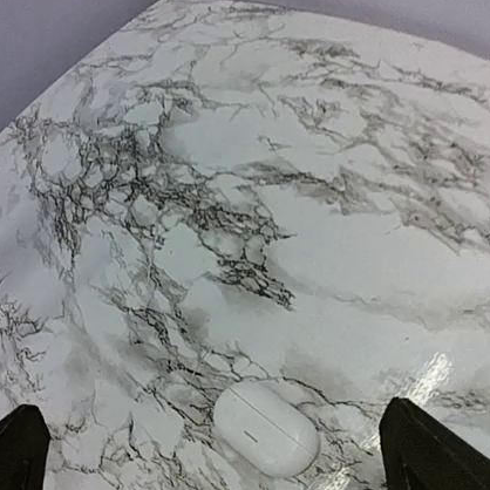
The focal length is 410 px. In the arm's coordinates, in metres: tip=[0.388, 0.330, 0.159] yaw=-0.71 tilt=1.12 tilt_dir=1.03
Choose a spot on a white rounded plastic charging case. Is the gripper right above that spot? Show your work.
White rounded plastic charging case: pixel (277, 440)
Spot straight below the gripper: (292, 457)
Offset right in the image ≈ -0.007 m
Offset up in the image ≈ 0.010 m
Image right, in the arm's axes = (cos(yaw), sin(yaw)) = (cos(-0.71), sin(-0.71)) = (0.758, -0.652)
Image up, in the arm's axes = (-sin(yaw), cos(yaw)) = (0.652, 0.758)
Move = offset right × image right + offset up × image up = -0.007 × (0.758, -0.652) + 0.010 × (0.652, 0.758) = (0.001, 0.012) m
Target = tip + move = (0.388, 0.330) + (0.001, 0.012) = (0.389, 0.342) m
Distance to move = √(0.001² + 0.012²) = 0.012 m
Lined up (within 0.02 m)? 0.012 < 0.02, so yes
